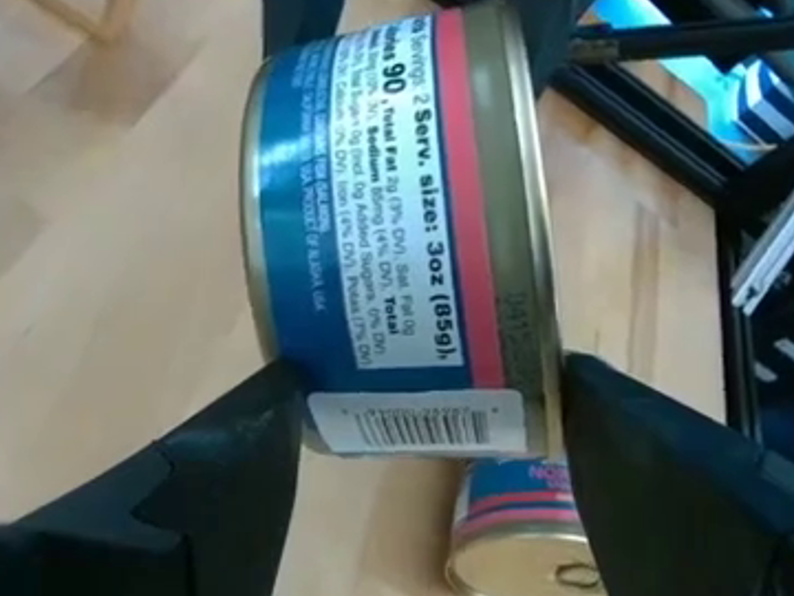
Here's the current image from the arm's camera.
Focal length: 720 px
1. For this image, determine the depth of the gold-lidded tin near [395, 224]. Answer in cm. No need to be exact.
10 cm
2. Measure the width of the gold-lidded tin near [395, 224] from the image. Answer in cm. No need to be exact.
5 cm
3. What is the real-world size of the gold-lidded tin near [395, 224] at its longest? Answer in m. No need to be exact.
0.07 m
